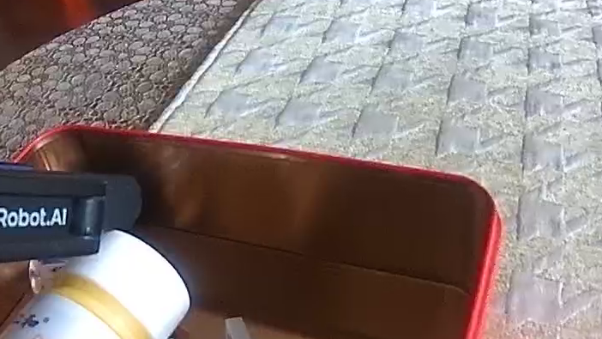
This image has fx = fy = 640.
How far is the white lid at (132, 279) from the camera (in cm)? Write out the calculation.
Real size ~ 2.0 cm
Opposite edges: (117, 299), (156, 251)
Apparent size = sqrt((156 - 117)**2 + (299 - 251)**2) = 62 px
Depth = focal length * real size / apparent size = 640 * 2.0 / 62 = 20.6 cm
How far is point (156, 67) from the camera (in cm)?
41.9
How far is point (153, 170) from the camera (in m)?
0.25
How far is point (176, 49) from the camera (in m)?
0.43
